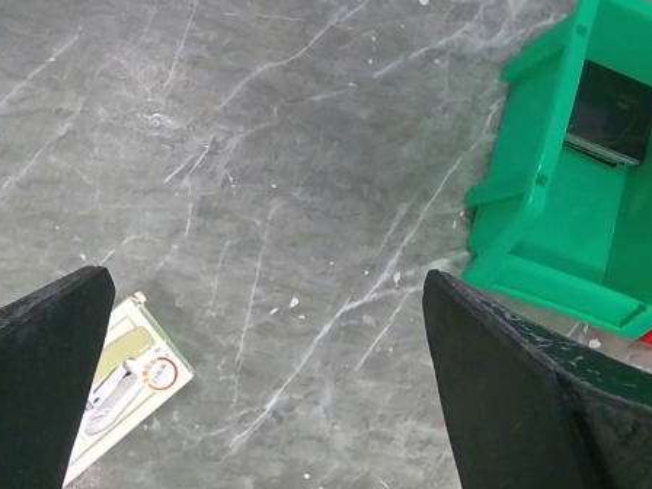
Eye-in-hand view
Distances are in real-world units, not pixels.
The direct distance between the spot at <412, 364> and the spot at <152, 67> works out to 244mm.
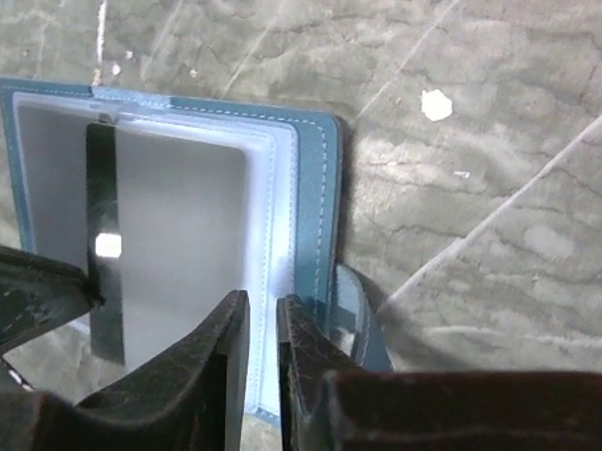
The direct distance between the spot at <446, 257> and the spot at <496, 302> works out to 16mm.
